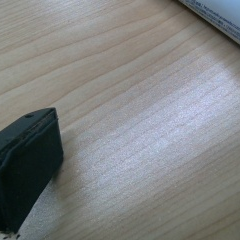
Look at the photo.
true distance the spot at pixel 185,23 to the spot at pixel 44,179: 4 inches.
true distance the spot at pixel 160,23 to the spot at pixel 67,205: 4 inches.
true distance the spot at pixel 18,15 to the spot at pixel 71,114: 3 inches.
more distant of the spot at pixel 44,179 / the spot at pixel 160,23: The spot at pixel 160,23.
the spot at pixel 71,114 camera range: 4 inches.
estimated depth of the spot at pixel 199,76: 4 inches.
nearer the camera, the spot at pixel 67,205 or the spot at pixel 185,23: The spot at pixel 67,205.
